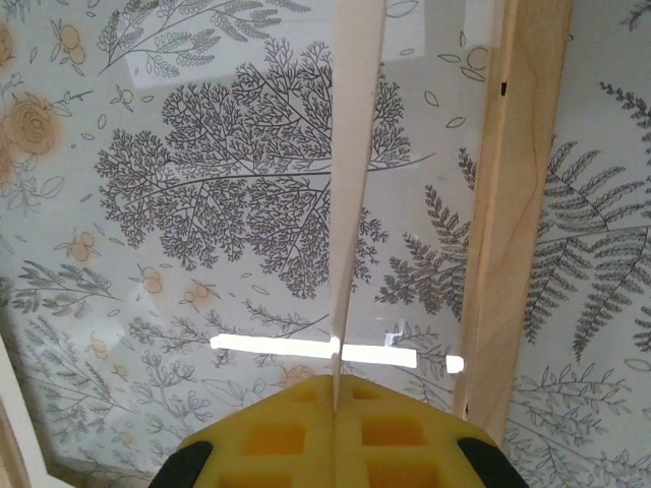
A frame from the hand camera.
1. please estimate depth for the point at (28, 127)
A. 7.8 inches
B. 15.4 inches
A.
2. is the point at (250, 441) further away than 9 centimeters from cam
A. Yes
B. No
B.
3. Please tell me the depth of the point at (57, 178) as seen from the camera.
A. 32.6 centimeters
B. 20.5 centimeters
B.
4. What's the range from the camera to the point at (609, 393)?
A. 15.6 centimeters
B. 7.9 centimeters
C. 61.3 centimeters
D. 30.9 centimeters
A.
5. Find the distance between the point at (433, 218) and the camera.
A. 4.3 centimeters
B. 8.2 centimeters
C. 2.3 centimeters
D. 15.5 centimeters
D.
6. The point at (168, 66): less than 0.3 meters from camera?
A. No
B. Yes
B.
